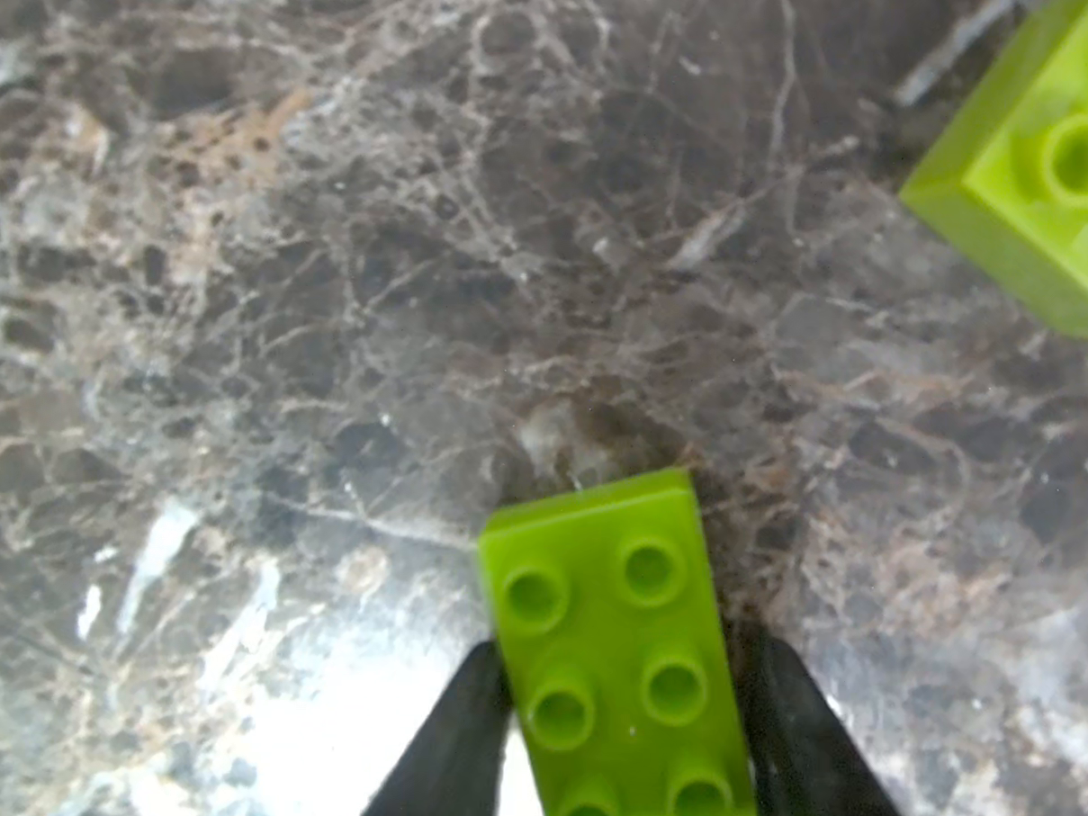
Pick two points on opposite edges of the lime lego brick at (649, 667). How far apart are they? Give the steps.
Physical span ~ 3.0 cm
Opposite edges: (514, 695), (724, 653)
Apparent span = sqrt((724 - 514)**2 + (695 - 653)**2) = 214 px
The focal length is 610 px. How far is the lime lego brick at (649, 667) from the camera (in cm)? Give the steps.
Distance = focal length * physical span / apparent span = 610 * 3.0 / 214 = 8.6 cm
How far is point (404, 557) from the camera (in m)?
0.096
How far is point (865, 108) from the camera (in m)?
0.089
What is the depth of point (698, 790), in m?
0.084
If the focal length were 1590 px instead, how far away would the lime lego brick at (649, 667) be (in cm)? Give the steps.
Distance = focal length * physical span / apparent span = 1590 * 3.0 / 214 = 22.3 cm
